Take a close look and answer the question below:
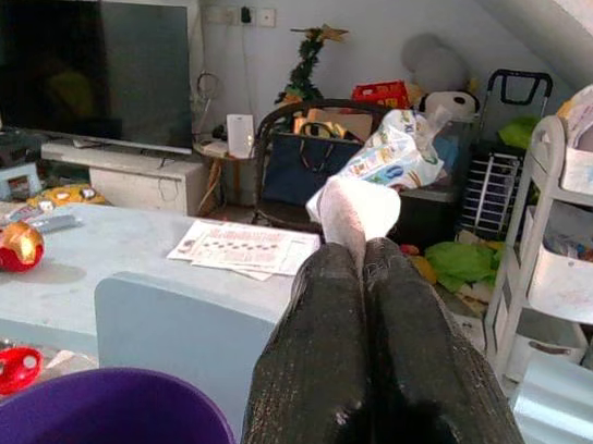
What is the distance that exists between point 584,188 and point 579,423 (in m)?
0.51

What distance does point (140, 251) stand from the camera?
105.1cm

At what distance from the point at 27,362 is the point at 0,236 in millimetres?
546

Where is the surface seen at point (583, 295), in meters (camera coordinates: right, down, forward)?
(0.681, 0.174, 1.018)

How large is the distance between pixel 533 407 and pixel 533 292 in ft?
1.00

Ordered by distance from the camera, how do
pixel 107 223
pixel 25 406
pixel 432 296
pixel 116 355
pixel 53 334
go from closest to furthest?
1. pixel 432 296
2. pixel 25 406
3. pixel 116 355
4. pixel 53 334
5. pixel 107 223

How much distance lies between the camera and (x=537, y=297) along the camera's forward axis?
1081 mm

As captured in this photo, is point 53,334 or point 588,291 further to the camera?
point 588,291

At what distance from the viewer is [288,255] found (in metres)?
1.07

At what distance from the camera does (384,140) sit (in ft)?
4.40

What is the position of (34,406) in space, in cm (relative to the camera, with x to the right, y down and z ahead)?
(-27.9, 19.7, 48.3)

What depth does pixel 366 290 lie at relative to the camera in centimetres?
7.7

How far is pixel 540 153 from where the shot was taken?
117.5 cm

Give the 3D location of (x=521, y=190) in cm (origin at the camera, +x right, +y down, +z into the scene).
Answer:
(69.9, -9.7, 134.7)

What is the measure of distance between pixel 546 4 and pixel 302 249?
0.93m

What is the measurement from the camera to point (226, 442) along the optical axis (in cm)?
44.1

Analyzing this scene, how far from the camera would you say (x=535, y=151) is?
1.22 m

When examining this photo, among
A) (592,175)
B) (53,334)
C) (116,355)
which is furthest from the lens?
(592,175)

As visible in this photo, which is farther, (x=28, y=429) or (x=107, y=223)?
(x=107, y=223)

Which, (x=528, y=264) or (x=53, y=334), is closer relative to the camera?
(x=53, y=334)

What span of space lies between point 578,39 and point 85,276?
140.6cm

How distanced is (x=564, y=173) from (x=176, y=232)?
958 mm

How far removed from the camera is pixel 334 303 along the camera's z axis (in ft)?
0.22
